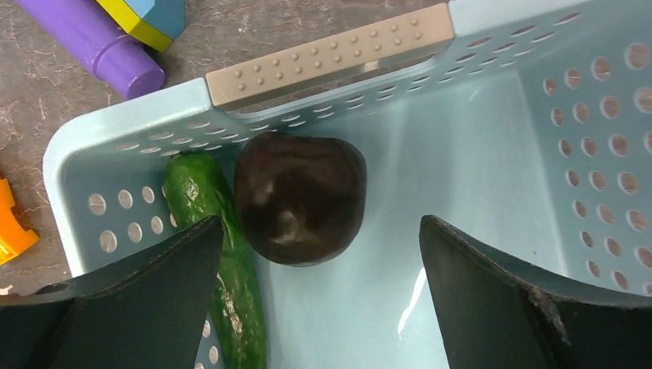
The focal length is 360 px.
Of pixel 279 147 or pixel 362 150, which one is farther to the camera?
pixel 362 150

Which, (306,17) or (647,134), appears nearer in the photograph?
(647,134)

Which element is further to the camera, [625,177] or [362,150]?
[362,150]

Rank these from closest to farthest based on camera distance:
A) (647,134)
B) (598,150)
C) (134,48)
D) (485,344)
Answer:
(485,344) → (647,134) → (598,150) → (134,48)

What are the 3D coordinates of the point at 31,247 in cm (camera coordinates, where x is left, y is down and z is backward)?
(17.9, 3.8, -21.3)

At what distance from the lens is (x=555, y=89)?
0.160m

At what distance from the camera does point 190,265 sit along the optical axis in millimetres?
111

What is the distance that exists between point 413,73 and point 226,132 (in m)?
0.082

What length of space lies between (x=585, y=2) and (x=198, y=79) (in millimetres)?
123

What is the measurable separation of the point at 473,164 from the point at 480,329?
0.379 ft

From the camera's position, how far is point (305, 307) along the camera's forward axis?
7.94 inches

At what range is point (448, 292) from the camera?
114 millimetres

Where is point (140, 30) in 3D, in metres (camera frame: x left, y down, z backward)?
(0.092, -0.076, -0.173)

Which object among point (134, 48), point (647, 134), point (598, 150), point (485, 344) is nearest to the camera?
point (485, 344)

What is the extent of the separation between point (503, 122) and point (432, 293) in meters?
0.106

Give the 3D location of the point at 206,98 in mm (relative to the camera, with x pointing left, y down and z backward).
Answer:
(39, -28, -114)

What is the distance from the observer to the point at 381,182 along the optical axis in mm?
193

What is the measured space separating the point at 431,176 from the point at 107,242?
15.3cm

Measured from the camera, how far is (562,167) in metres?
0.170

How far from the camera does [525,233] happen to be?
190 millimetres

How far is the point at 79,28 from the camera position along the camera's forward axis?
0.173 m

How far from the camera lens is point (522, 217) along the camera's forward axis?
189mm
